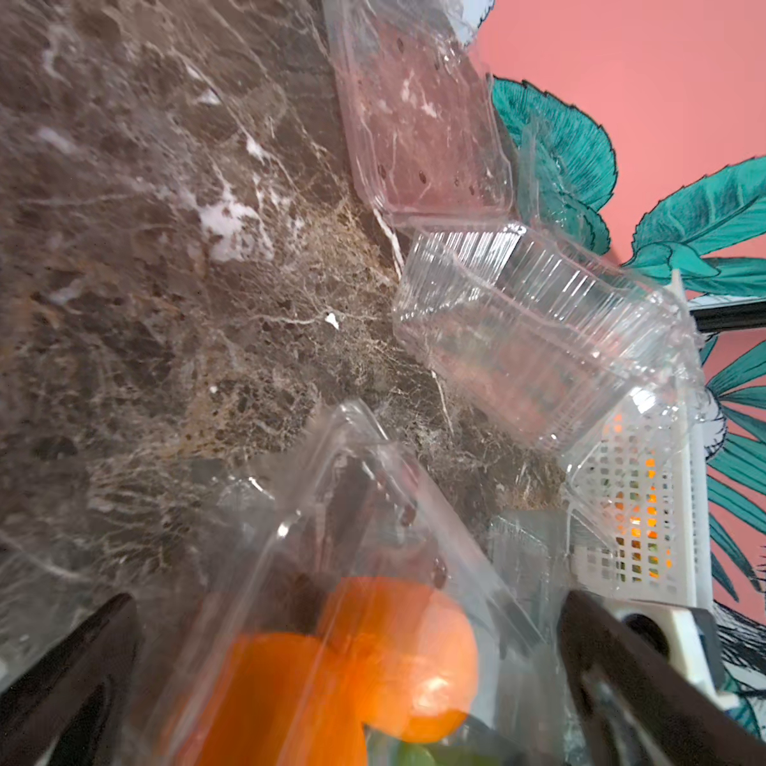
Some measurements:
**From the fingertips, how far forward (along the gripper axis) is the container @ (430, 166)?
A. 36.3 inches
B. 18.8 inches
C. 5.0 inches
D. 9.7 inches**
D. 9.7 inches

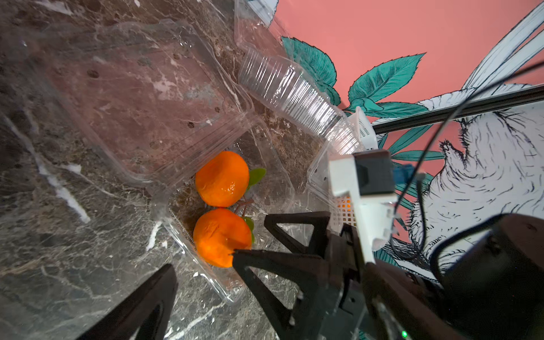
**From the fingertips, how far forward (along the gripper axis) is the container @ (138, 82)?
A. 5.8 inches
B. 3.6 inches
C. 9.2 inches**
A. 5.8 inches

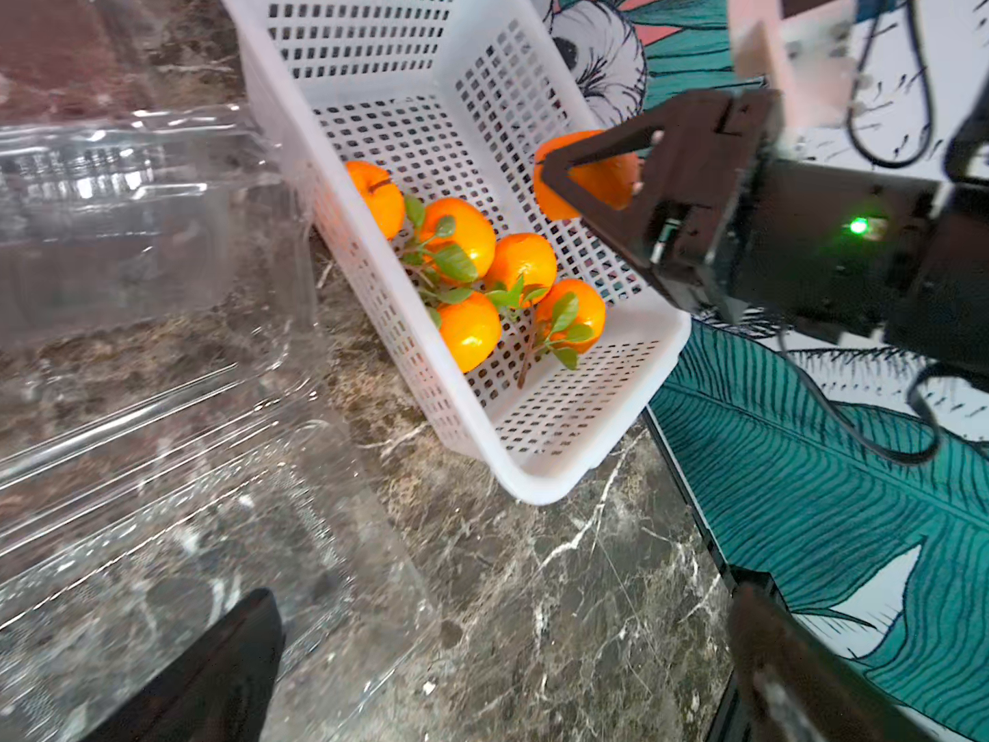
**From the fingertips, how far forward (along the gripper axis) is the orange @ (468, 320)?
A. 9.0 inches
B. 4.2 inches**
A. 9.0 inches

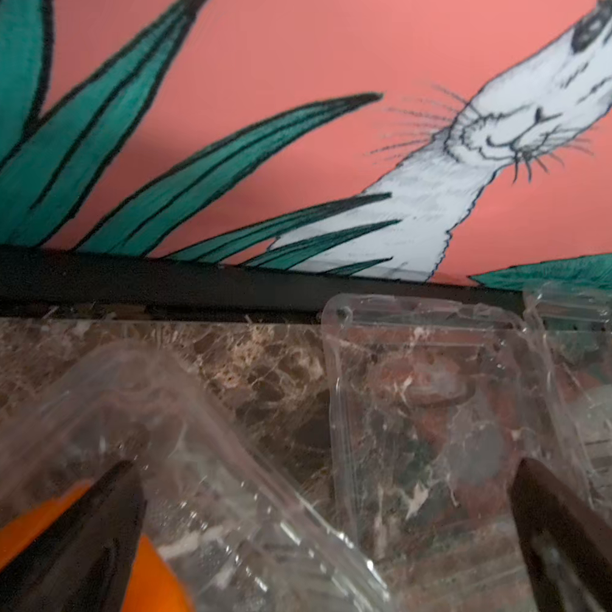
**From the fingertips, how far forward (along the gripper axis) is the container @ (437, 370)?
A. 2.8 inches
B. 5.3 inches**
B. 5.3 inches

